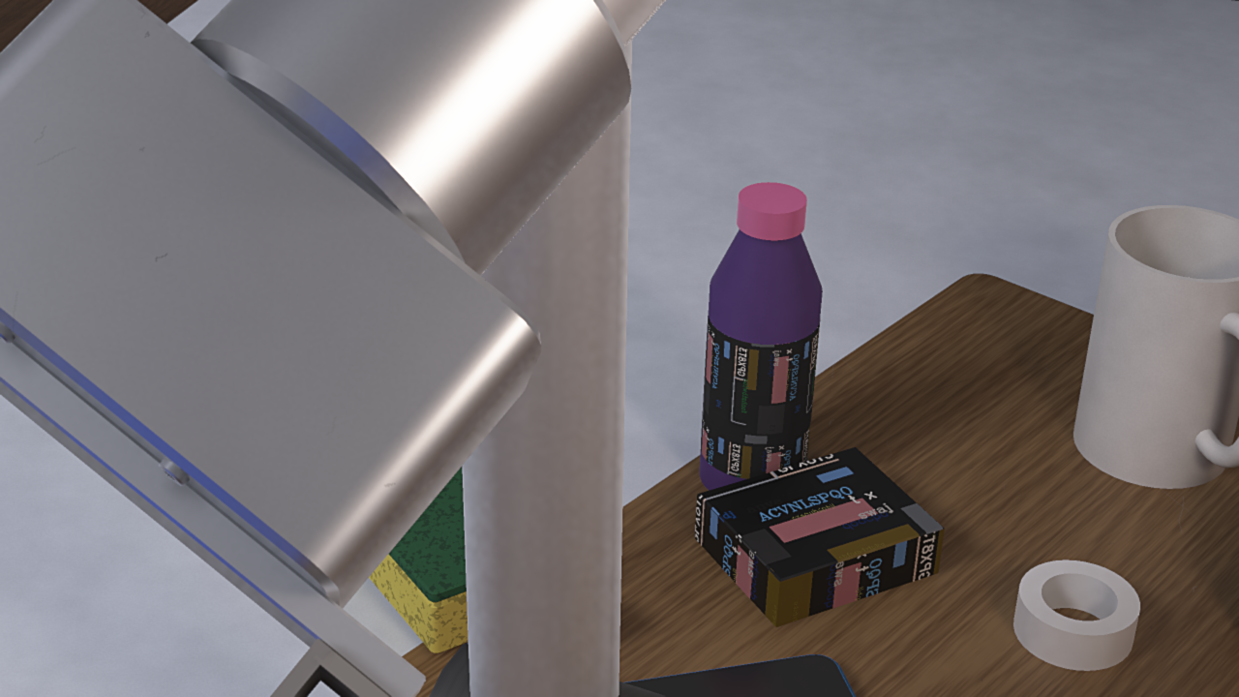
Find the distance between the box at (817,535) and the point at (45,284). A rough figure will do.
approx. 23 inches
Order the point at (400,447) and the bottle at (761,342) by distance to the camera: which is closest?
the point at (400,447)
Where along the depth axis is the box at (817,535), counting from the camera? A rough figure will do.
approx. 34 inches
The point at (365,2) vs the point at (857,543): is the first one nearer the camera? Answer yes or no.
yes
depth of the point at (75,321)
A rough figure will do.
approx. 11 inches
